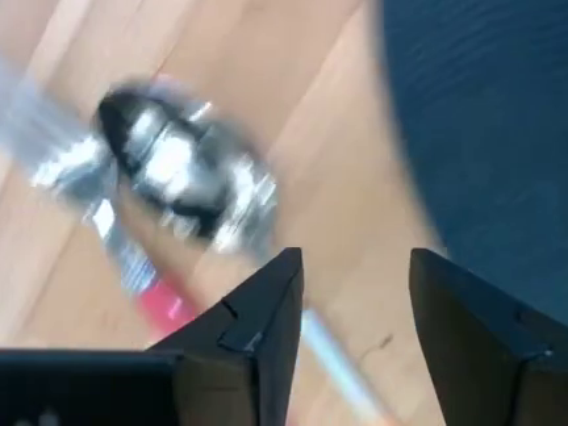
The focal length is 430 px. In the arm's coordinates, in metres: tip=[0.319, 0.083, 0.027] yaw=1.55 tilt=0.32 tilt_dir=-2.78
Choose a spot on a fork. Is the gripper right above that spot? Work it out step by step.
Fork: pixel (4, 97)
Going straight down, the gripper lands at: (346, 243)
Error right in the image ≈ -0.127 m
Error up in the image ≈ 0.052 m
Image right, in the arm's axes = (cos(yaw), sin(yaw)) = (cos(1.55), sin(1.55)) = (0.021, 1.000)
Image up, in the arm's axes = (-sin(yaw), cos(yaw)) = (-1.000, 0.021)
Move = error right × image right + error up × image up = -0.127 × (0.021, 1.000) + 0.052 × (-1.000, 0.021) = (-0.055, -0.126) m
Goal = tip + move = (0.319, 0.083) + (-0.055, -0.126) = (0.264, -0.043) m
Length of the move = √((-0.055)² + (-0.126)²) = 0.137 m
Lined up (within 0.02 m)? 0.137 ≥ 0.02, so no
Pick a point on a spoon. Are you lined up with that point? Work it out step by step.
Spoon: pixel (188, 178)
Going straight down, the gripper lands at: (346, 243)
Error right in the image ≈ -0.054 m
Error up in the image ≈ 0.023 m
Image right, in the arm's axes = (cos(yaw), sin(yaw)) = (cos(1.55), sin(1.55)) = (0.021, 1.000)
Image up, in the arm's axes = (-sin(yaw), cos(yaw)) = (-1.000, 0.021)
Move = error right × image right + error up × image up = -0.054 × (0.021, 1.000) + 0.023 × (-1.000, 0.021) = (-0.024, -0.054) m
Goal = tip + move = (0.319, 0.083) + (-0.024, -0.054) = (0.295, 0.029) m
Length of the move = √((-0.024)² + (-0.054)²) = 0.059 m
Lined up (within 0.02 m)? 0.059 ≥ 0.02, so no
